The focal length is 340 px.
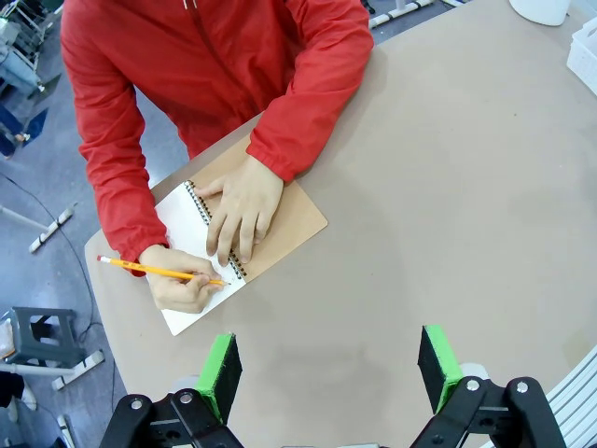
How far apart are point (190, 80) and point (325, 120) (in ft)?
0.809

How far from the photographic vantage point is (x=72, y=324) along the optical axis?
155.9 centimetres

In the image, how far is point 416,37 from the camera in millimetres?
522

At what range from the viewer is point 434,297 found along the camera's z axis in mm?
391

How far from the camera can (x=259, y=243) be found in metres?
0.473

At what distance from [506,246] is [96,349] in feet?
5.958

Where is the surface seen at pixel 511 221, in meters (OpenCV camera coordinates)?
(0.288, -0.008, 0.390)

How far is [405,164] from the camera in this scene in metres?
0.454

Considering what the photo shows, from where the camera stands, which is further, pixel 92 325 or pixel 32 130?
pixel 32 130

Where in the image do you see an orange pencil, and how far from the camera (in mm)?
(159, 271), 416 mm

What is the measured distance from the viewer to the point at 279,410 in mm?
395

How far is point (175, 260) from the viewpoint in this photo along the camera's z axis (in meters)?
0.437

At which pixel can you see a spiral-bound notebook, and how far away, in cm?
(281, 219), 47.6 cm

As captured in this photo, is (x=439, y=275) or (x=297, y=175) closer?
(x=439, y=275)

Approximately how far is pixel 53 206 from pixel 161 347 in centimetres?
206.4

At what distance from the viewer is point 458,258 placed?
397 mm

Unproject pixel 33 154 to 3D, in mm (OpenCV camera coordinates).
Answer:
(-2245, -620, 2205)

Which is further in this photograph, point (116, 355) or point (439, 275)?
point (116, 355)

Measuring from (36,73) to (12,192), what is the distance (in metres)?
1.771
